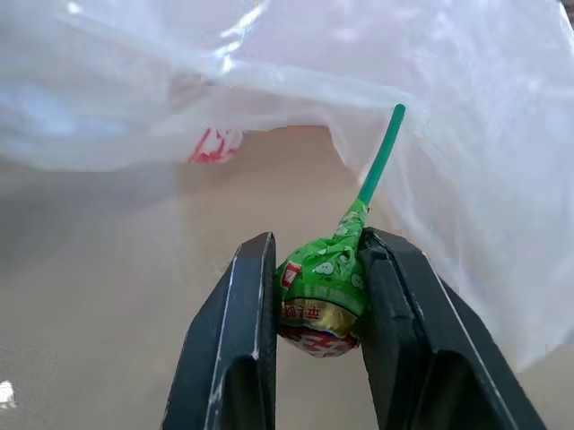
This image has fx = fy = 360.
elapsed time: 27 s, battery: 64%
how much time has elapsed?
27 seconds have elapsed.
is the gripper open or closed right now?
closed around an object
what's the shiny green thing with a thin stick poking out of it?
a wrapped lollipop
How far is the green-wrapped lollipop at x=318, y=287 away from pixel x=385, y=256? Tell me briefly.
Estimated: 16 millimetres.
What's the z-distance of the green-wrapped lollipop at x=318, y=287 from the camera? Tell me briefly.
The camera is 77 millimetres from the green-wrapped lollipop at x=318, y=287.
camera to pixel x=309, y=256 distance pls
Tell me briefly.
It's about 83 millimetres away.
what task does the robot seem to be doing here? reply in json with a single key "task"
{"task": "moving a lollipop into or out of a plastic bag"}
